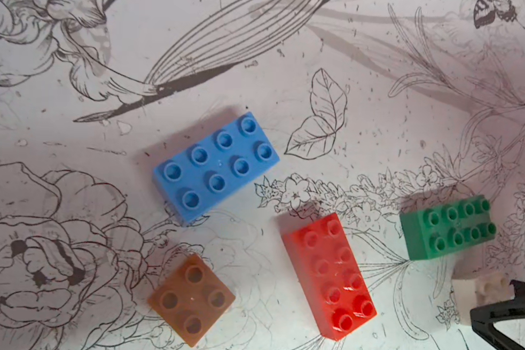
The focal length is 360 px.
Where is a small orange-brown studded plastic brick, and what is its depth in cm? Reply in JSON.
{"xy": [194, 298], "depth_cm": 18.1}
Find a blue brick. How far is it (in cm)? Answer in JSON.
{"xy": [219, 164], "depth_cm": 19.5}
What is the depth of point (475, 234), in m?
0.253
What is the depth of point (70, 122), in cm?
19.1
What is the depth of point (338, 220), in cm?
21.6
